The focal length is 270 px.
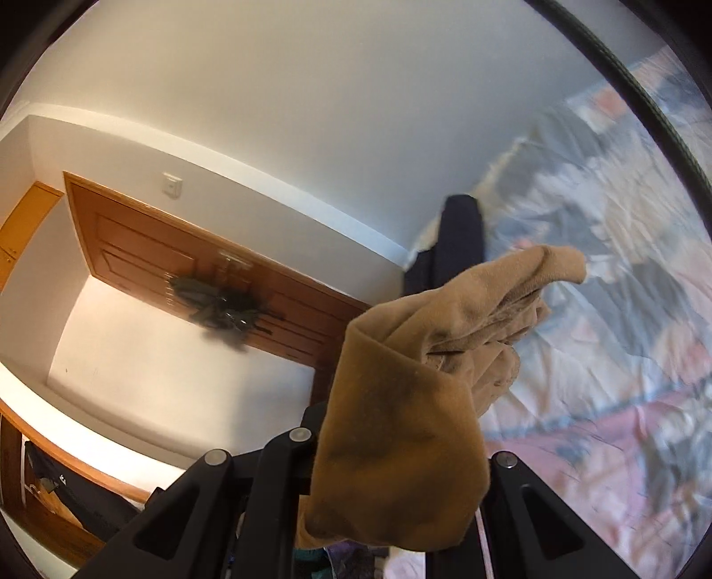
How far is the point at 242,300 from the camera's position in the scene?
1395 mm

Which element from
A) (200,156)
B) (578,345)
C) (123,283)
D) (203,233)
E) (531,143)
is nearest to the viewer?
(578,345)

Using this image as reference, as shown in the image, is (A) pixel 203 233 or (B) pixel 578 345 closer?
(B) pixel 578 345

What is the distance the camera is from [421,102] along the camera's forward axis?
2.120 ft

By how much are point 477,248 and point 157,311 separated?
1978 mm

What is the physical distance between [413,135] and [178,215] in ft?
3.333

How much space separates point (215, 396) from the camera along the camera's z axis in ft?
5.436

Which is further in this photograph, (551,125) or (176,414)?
(176,414)

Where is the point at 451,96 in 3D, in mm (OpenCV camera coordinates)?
(280, -640, 606)

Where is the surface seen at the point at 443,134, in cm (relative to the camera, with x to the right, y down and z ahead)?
(27.5, -56.2, 72.3)

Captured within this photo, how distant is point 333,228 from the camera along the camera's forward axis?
100.8cm

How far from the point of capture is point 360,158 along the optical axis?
2.782ft

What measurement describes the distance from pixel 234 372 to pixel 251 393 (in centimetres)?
19.0

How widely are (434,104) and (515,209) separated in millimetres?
500

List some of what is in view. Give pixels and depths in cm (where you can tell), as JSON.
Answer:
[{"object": "wooden door", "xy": [178, 262], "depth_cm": 122.2}, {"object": "tan garment", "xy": [409, 423]}, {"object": "dark navy garment", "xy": [458, 239], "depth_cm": 49.8}]

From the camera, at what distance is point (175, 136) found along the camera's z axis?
752 mm

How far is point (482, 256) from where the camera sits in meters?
0.473

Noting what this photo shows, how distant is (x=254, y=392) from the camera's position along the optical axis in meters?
1.808
